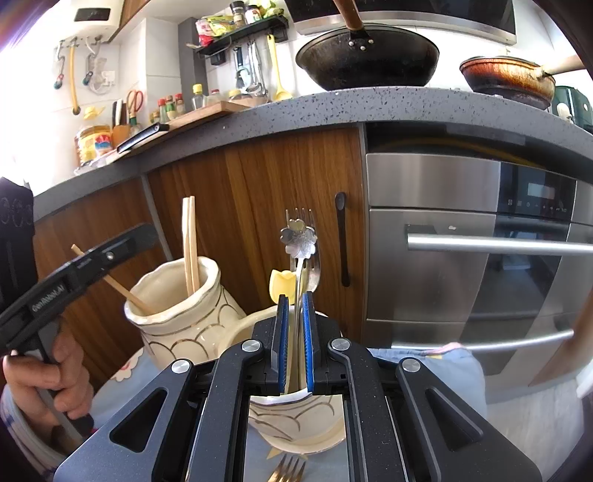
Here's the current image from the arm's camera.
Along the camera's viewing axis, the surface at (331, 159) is twenty-nine centimetres out.
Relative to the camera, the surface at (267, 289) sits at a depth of forty-five centimetres.
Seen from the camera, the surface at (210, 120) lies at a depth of twenty-nine centimetres.
